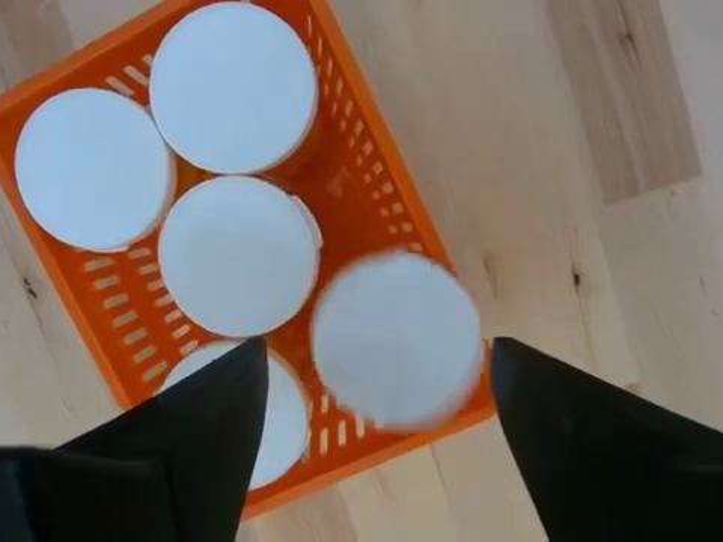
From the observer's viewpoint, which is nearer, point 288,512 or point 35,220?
point 35,220

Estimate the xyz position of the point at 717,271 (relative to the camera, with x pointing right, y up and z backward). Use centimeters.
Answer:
(14.2, 0.0, -20.0)

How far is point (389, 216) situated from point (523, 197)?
70 millimetres

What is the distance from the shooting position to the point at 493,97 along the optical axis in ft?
0.64

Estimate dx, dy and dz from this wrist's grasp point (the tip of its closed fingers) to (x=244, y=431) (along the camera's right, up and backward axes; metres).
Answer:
(-0.026, -0.009, 0.023)

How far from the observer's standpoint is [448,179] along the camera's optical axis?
0.20 metres

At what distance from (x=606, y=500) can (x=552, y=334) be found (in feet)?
0.47

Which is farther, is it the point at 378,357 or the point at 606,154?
the point at 606,154

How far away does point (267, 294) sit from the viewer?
13.4 centimetres

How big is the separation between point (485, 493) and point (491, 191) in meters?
0.13

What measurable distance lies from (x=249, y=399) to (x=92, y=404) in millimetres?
164

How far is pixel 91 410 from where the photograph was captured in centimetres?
21.3

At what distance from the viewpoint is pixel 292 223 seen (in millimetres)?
131

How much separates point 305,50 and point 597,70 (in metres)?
0.12

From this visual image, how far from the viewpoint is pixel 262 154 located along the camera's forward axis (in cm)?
12.9

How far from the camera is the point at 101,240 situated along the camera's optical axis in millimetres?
134

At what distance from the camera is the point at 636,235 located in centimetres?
19.9

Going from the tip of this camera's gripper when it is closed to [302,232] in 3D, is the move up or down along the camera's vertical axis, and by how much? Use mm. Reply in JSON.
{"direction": "up", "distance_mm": 31}

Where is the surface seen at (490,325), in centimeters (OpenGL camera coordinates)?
(5.3, -2.3, -20.5)

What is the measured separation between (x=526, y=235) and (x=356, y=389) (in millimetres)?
105

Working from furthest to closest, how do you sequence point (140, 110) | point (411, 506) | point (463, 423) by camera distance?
point (411, 506) → point (463, 423) → point (140, 110)

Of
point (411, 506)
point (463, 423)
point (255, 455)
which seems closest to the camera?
point (255, 455)

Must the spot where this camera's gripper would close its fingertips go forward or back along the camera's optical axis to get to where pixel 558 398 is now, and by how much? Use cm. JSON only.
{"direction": "back", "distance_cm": 3.1}

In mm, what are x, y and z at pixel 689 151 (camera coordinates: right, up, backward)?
(127, 47, -195)

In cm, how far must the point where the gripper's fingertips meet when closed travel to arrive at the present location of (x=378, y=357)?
2.5

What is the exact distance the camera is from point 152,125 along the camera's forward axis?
13.1 cm

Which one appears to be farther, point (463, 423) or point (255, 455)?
point (463, 423)
